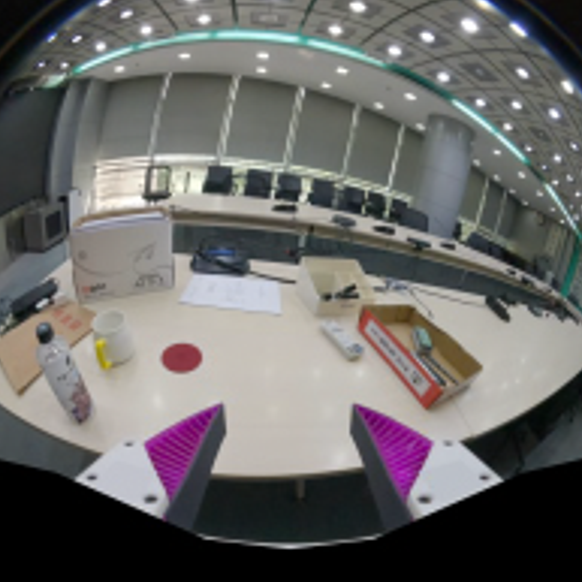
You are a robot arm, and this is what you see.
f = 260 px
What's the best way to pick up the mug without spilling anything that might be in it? By its handle, keeping it upright
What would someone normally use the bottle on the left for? It's normally used for holding and carrying a drink.
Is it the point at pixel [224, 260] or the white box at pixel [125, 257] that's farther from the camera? point at pixel [224, 260]
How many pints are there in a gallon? Eight pints
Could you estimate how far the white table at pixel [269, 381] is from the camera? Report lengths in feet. 1.7
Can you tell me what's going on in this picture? A two-fingered gripper faces a pale table holding boxes, papers and other items in a large conference room with rows of dark chairs.
